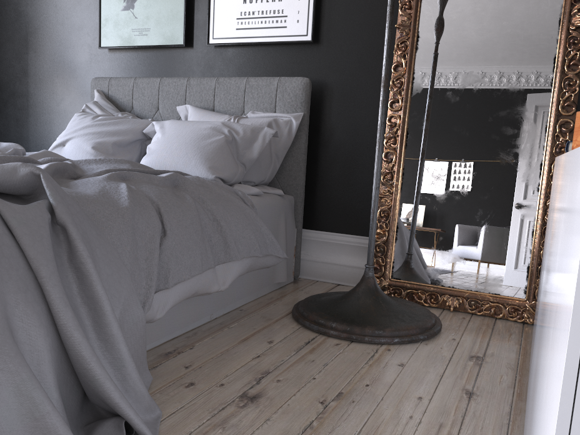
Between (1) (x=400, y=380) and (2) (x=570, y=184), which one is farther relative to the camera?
(1) (x=400, y=380)

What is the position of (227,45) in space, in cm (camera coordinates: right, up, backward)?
(-43, 117, -382)

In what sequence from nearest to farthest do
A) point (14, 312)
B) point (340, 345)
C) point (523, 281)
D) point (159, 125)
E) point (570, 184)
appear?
point (570, 184) < point (14, 312) < point (340, 345) < point (523, 281) < point (159, 125)

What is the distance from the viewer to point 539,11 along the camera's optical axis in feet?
9.68

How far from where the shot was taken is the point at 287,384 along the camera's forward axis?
2032 millimetres

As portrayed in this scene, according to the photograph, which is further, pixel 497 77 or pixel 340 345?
pixel 497 77

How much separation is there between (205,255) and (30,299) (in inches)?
37.5

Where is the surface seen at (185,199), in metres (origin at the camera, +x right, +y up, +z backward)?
(-0.46, 0.08, -2.46)

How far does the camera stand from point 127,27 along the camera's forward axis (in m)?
4.10

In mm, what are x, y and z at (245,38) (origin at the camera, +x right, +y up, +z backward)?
(-297, 1186, -3705)

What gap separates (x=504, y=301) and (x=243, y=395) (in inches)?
67.6

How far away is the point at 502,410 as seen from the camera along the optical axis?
6.29ft

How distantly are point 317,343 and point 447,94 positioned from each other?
1.62 metres

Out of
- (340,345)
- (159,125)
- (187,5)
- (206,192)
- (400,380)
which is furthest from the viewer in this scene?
(187,5)

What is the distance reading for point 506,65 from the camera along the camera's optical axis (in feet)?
9.90

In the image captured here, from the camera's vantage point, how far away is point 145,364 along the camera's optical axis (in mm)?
1943

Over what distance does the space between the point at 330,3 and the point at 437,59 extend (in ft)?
2.62

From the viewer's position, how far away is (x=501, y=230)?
9.93 ft

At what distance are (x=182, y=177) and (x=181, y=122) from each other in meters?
0.79

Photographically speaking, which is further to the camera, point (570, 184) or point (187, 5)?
point (187, 5)

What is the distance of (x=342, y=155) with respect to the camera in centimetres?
355

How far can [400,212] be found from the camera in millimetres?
3254

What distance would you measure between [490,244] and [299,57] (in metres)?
1.67
